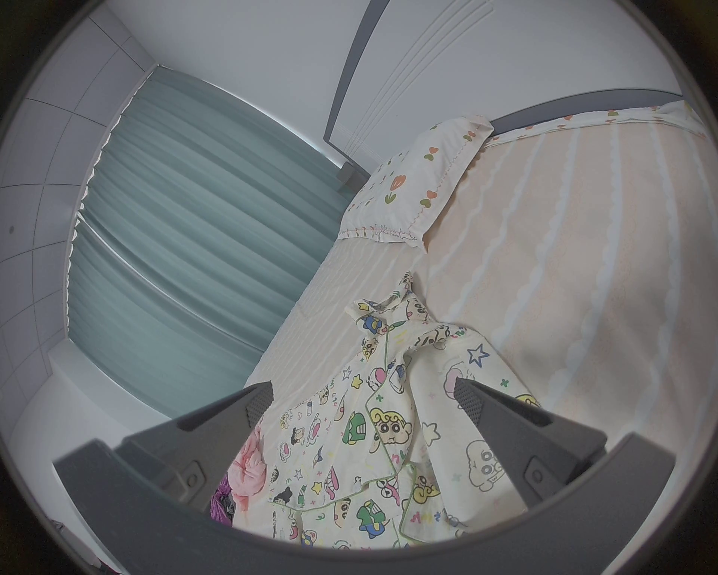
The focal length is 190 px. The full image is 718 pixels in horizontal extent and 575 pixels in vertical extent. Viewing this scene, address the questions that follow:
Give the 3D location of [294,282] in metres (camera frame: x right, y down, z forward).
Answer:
(-0.516, -0.051, 1.520)

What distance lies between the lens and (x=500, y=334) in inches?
6.84

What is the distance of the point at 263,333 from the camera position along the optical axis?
1562mm

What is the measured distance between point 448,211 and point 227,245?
59.64 inches

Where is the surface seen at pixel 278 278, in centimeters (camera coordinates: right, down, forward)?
(-64.3, -8.0, 147.3)

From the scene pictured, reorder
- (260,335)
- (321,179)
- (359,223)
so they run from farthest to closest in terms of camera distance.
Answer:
(260,335)
(321,179)
(359,223)

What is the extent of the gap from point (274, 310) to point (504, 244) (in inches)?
63.42

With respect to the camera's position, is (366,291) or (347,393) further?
(366,291)

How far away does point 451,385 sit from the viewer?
0.172 metres

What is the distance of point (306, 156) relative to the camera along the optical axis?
4.196 feet

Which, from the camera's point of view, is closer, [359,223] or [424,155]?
[424,155]

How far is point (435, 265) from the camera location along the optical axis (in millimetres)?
319

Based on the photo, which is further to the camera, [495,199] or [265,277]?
[265,277]

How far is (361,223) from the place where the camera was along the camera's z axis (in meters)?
0.697

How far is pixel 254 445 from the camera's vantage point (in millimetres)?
483

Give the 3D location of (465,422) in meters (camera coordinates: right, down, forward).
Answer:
(0.094, 0.118, 0.137)

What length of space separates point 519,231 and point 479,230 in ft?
0.232

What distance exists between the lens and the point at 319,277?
105.4cm

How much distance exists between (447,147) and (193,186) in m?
1.670

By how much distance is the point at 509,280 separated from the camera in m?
0.195

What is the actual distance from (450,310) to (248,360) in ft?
6.139

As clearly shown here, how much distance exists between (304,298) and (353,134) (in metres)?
0.909

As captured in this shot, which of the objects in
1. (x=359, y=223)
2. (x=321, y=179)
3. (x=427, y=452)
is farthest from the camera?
(x=321, y=179)
